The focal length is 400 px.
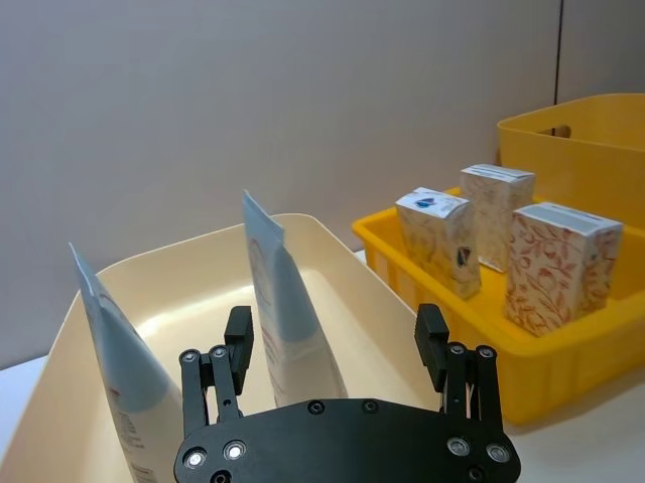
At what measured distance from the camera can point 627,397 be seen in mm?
263

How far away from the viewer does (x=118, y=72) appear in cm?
36.1

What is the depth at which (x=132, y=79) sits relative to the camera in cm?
36.6

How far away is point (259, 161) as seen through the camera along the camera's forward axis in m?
0.43

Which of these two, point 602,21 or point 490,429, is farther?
point 602,21

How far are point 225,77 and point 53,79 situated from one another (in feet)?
0.49

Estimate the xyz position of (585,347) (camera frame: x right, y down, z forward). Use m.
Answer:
(0.152, 0.060, 0.227)

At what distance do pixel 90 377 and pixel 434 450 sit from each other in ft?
1.06

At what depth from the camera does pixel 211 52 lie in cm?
37.9

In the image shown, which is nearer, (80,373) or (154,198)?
(80,373)

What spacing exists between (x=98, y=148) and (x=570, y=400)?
0.45m

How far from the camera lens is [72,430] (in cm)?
28.3

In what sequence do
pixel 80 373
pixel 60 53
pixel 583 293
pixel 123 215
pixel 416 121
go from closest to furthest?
1. pixel 583 293
2. pixel 80 373
3. pixel 60 53
4. pixel 123 215
5. pixel 416 121

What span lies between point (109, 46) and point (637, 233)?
18.58 inches

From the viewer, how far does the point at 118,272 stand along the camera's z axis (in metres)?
0.42

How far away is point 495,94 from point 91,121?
0.46 meters

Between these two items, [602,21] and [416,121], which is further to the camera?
[602,21]

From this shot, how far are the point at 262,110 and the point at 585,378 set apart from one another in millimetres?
364

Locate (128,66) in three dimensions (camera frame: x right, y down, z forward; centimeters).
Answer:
(-17.8, -16.2, 36.1)

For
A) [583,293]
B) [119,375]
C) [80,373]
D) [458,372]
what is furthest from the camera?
[80,373]

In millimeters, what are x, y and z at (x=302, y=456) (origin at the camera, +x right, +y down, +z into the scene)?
(-5, 62, 114)

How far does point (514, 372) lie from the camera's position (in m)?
0.23

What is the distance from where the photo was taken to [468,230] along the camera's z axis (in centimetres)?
34.4
